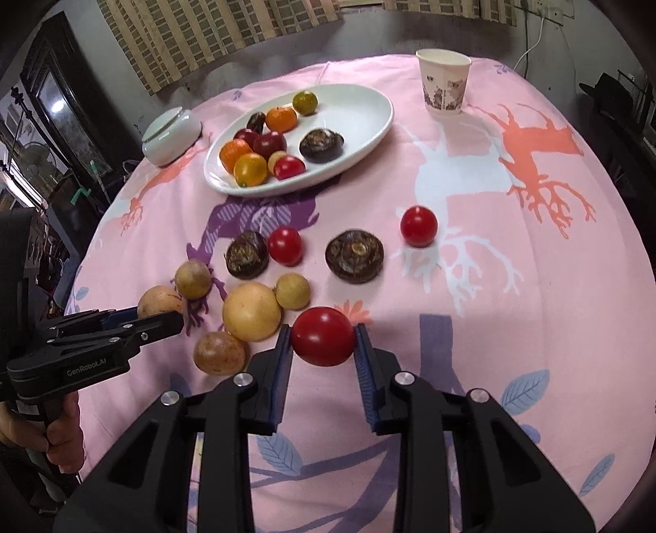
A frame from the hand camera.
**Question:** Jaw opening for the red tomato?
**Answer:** 1.1 in

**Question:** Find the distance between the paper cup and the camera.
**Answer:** 8.7 in

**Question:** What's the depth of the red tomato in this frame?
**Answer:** 4.2 in

